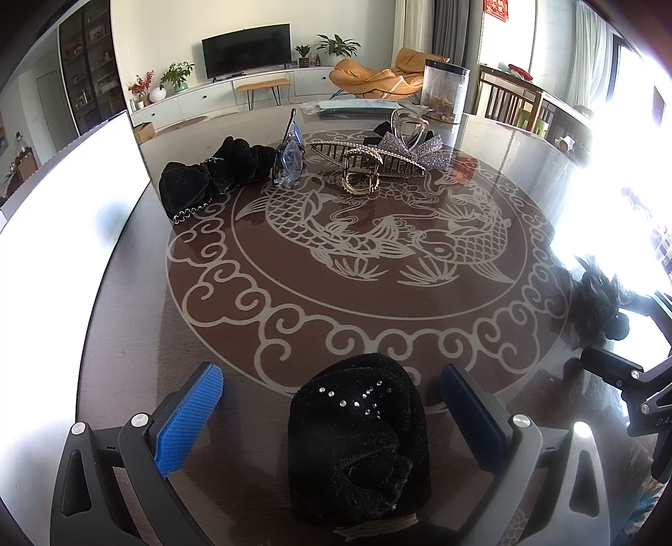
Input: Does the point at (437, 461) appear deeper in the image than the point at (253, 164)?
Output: No
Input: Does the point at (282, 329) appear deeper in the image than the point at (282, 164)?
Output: No
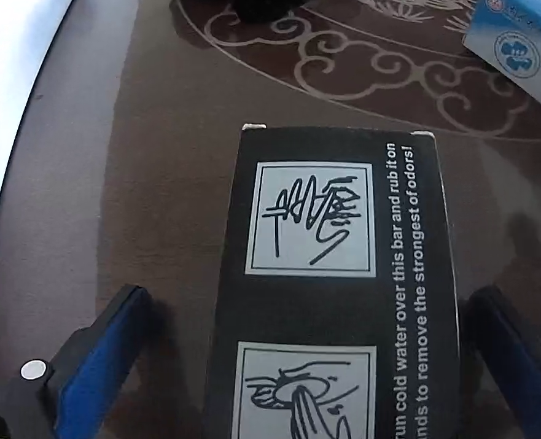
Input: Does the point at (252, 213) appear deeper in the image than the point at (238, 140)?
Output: No
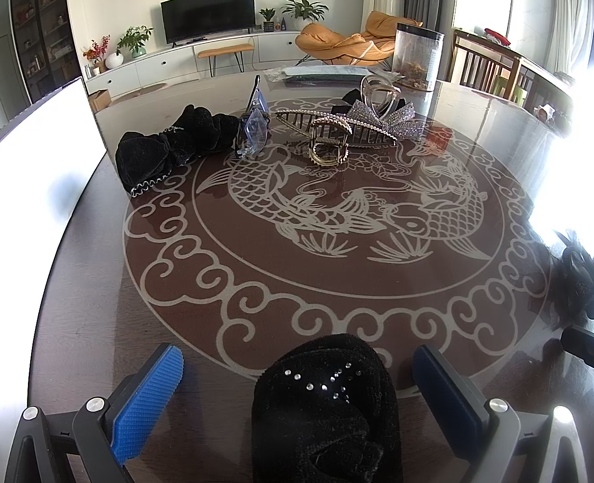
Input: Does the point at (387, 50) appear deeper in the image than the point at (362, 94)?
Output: Yes
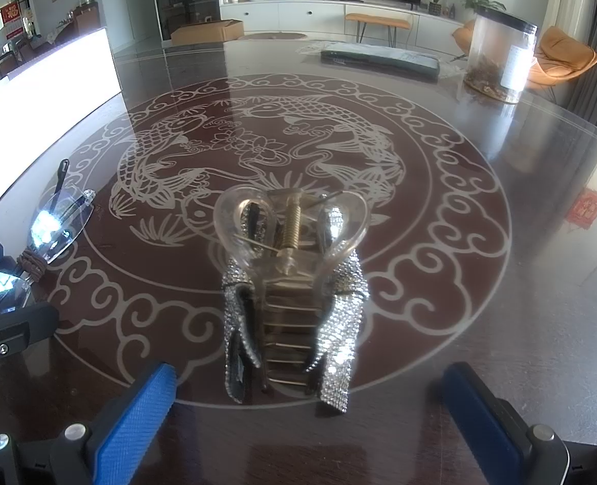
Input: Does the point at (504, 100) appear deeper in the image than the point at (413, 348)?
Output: Yes
